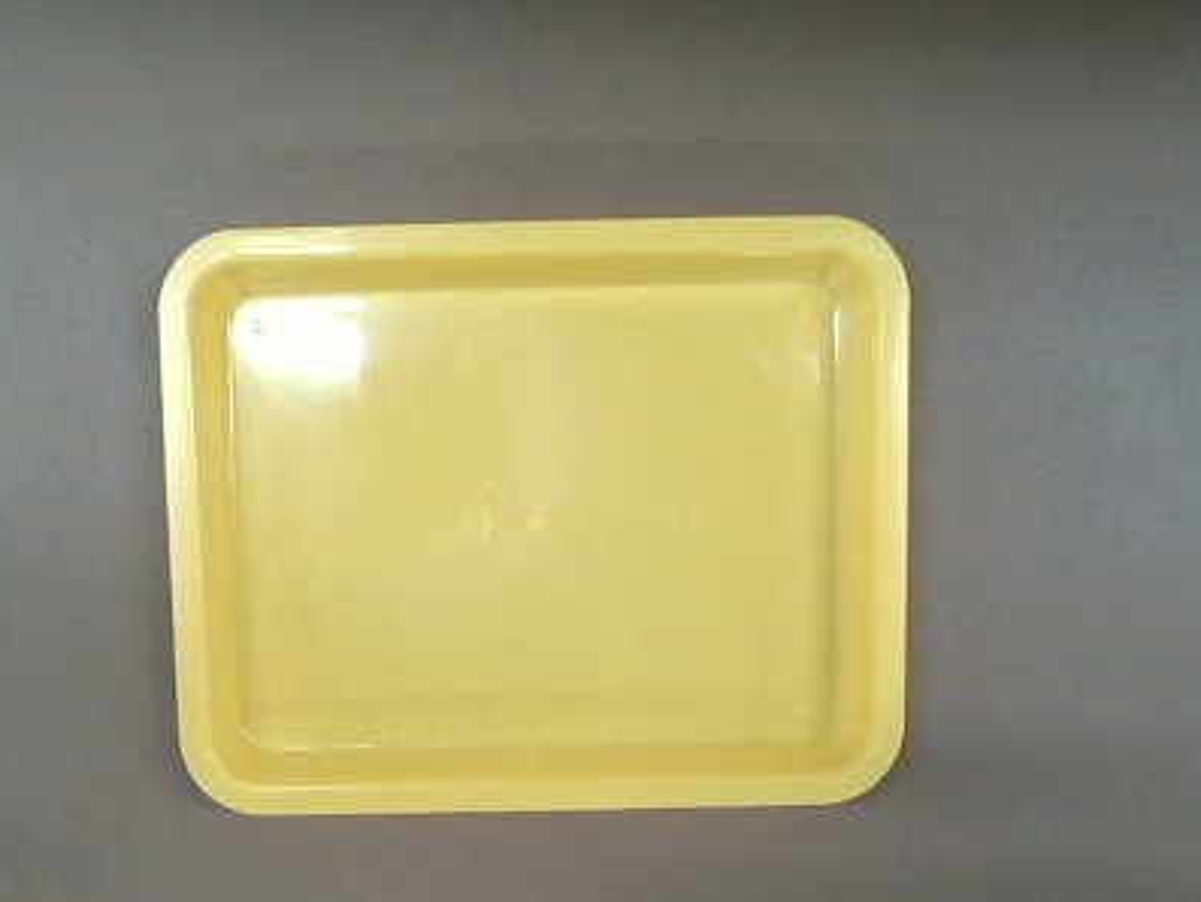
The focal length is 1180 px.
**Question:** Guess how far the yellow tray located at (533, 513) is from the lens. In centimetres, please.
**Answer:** It's 55.5cm away.

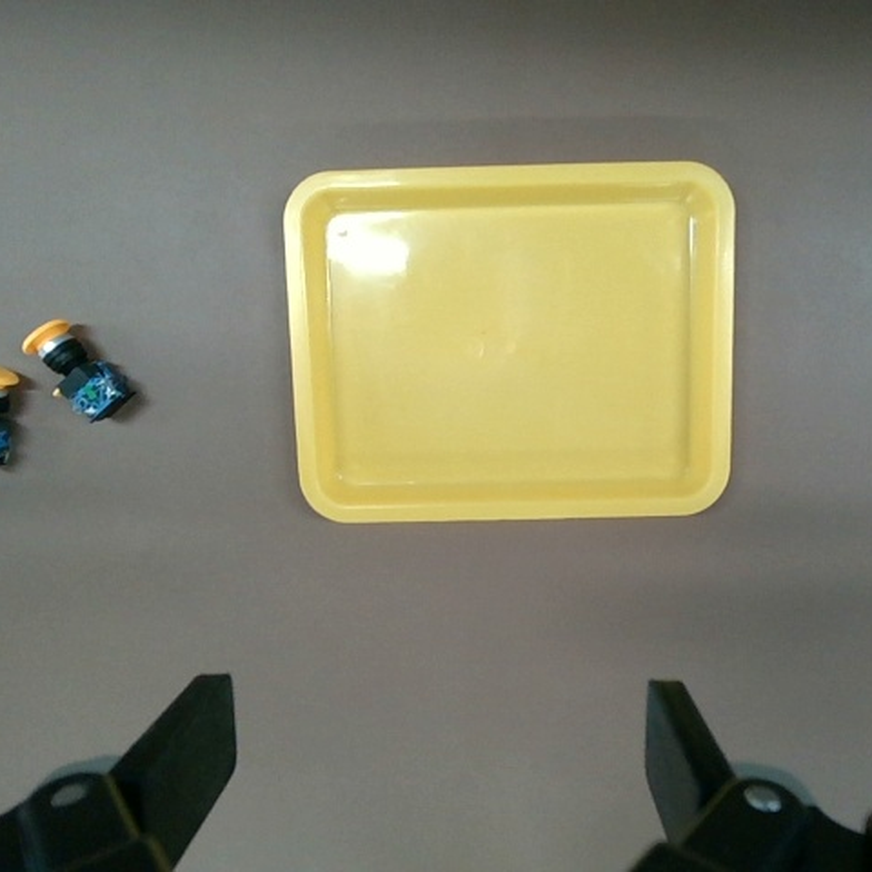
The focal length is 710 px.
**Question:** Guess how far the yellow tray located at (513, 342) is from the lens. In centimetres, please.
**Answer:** It's 55.7cm away.

